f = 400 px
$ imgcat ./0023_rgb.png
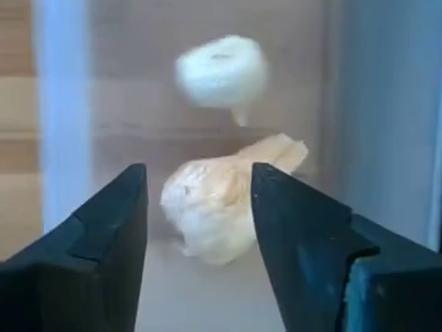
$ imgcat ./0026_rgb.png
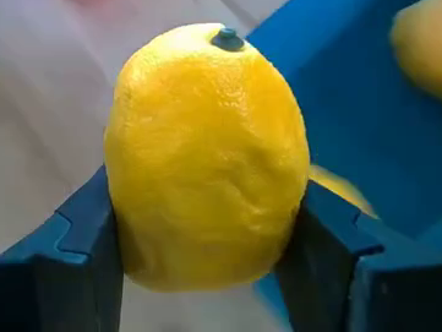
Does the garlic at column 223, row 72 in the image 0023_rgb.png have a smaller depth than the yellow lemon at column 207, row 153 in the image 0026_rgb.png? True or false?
False
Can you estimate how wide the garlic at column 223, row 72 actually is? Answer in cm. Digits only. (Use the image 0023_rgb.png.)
4.2
